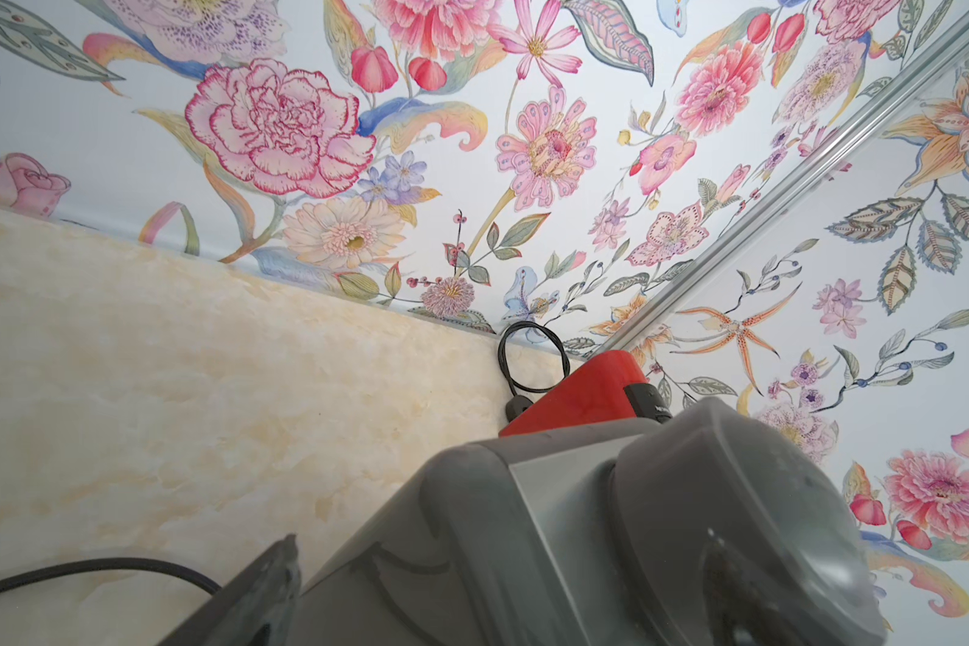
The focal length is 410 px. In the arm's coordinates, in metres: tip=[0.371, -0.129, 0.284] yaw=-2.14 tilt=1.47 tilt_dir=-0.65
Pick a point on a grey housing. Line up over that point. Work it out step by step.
Grey housing: pixel (493, 577)
Spot straight below the gripper: (479, 581)
Error right in the picture: about 0.003 m
Error up in the picture: about 0.001 m
Picture right, in the arm's axes = (cos(yaw), sin(yaw)) = (cos(-2.14), sin(-2.14)) = (-0.539, -0.842)
Picture up, in the arm's axes = (-sin(yaw), cos(yaw)) = (0.842, -0.539)
Move = error right * picture right + error up * picture up = 0.003 * (-0.539, -0.842) + 0.001 * (0.842, -0.539) = (-0.001, -0.003) m
Target = tip + move = (0.371, -0.129) + (-0.001, -0.003) = (0.370, -0.132) m
Length of the move = sqrt((-0.001)^2 + (-0.003)^2) = 0.003 m
Lined up before the move (within 0.02 m)? 0.003 < 0.02, so yes
